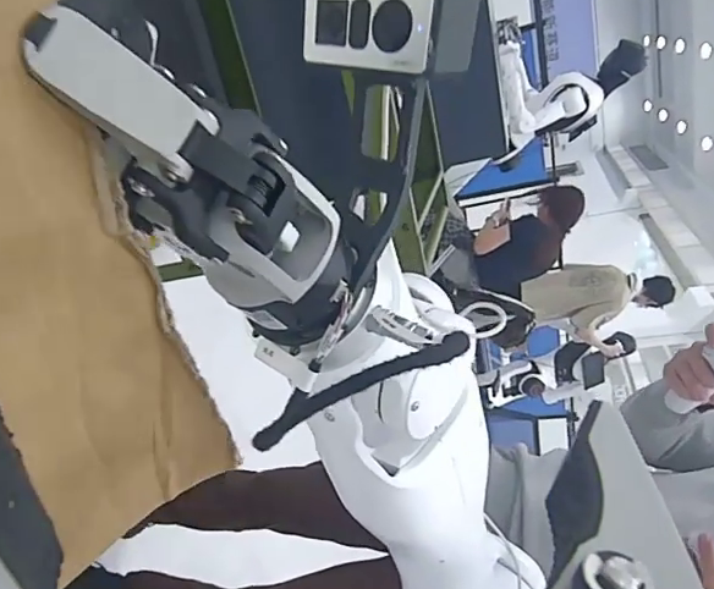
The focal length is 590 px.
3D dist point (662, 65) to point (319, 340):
329.1 inches
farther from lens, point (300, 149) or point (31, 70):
point (300, 149)
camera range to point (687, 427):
35.3 inches
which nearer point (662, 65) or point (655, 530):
point (655, 530)
